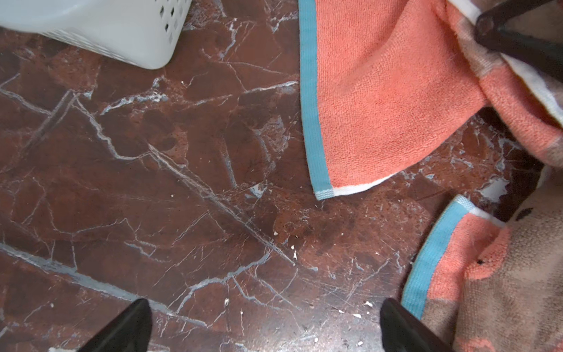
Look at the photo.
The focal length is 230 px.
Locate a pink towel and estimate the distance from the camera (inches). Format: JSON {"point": [384, 97], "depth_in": 7.0}
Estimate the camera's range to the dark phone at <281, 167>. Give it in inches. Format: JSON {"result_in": null}
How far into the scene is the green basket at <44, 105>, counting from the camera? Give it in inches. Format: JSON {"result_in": null}
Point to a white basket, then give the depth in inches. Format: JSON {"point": [134, 32], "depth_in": 4.9}
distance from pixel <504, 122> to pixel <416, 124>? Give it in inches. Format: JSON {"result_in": 2.8}
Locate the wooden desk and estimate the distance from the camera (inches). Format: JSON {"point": null, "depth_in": null}
